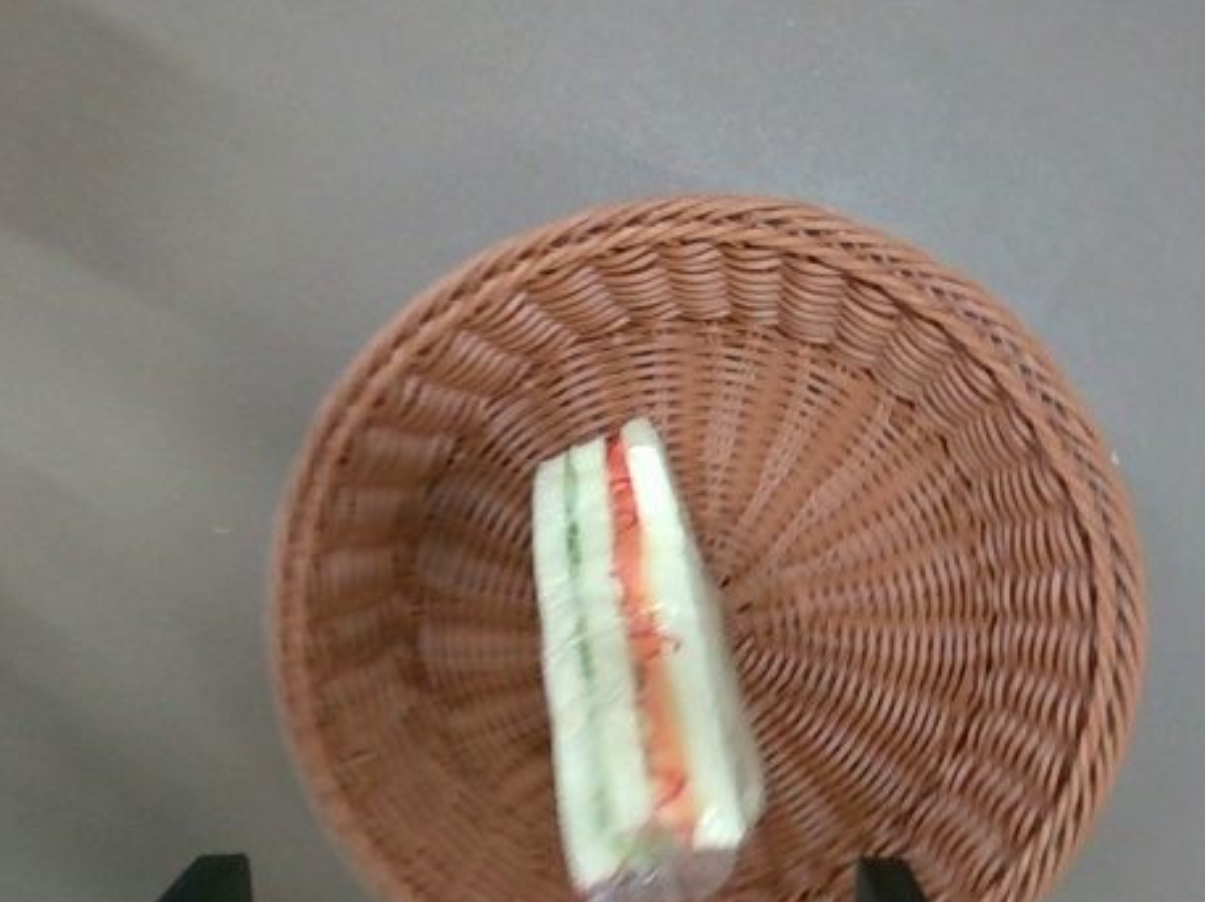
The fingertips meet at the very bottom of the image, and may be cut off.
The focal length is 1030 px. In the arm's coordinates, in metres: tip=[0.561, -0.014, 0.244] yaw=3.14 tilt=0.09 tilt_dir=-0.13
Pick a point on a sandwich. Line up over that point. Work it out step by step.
Sandwich: at (636, 679)
Going straight down, the gripper lands at: (636, 648)
Error right in the picture ~ 0.001 m
Error up in the picture ~ -0.008 m
Picture right, in the arm's axes = (cos(yaw), sin(yaw)) = (cos(3.14), sin(3.14)) = (-1.000, 0.002)
Picture up, in the arm's axes = (-sin(yaw), cos(yaw)) = (-0.002, -1.000)
Move = error right * picture right + error up * picture up = 0.001 * (-1.000, 0.002) + (-0.008) * (-0.002, -1.000) = (-0.001, 0.008) m
Target = tip + move = (0.561, -0.014) + (-0.001, 0.008) = (0.560, -0.006) m
Distance to move = sqrt((-0.001)**2 + 0.008**2) = 0.008 m
Lined up to begin with (within 0.02 m)? 0.008 < 0.02, so yes
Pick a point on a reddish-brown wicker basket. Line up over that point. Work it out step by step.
Reddish-brown wicker basket: at (947, 563)
Going straight down, the gripper lands at: (636, 648)
Error right in the picture ~ 0.108 m
Error up in the picture ~ 0.012 m
Picture right, in the arm's axes = (cos(yaw), sin(yaw)) = (cos(3.14), sin(3.14)) = (-1.000, 0.002)
Picture up, in the arm's axes = (-sin(yaw), cos(yaw)) = (-0.002, -1.000)
Move = error right * picture right + error up * picture up = 0.108 * (-1.000, 0.002) + 0.012 * (-0.002, -1.000) = (-0.108, -0.012) m
Target = tip + move = (0.561, -0.014) + (-0.108, -0.012) = (0.453, -0.026) m
Distance to move = sqrt((-0.108)**2 + (-0.012)**2) = 0.109 m
Lined up to begin with (within 0.02 m)? 0.109 >= 0.02, so no
